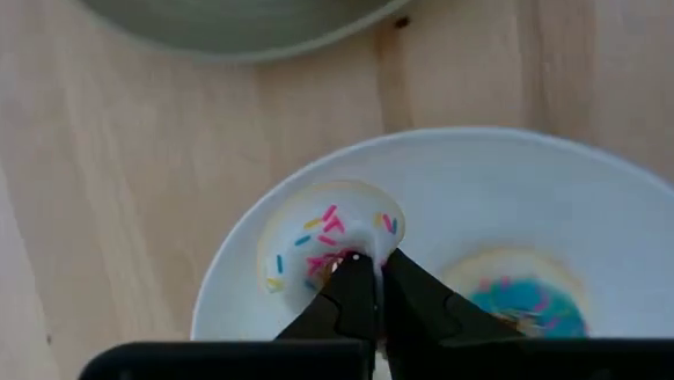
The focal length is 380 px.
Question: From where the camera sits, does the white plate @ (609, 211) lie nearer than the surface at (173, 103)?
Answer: yes

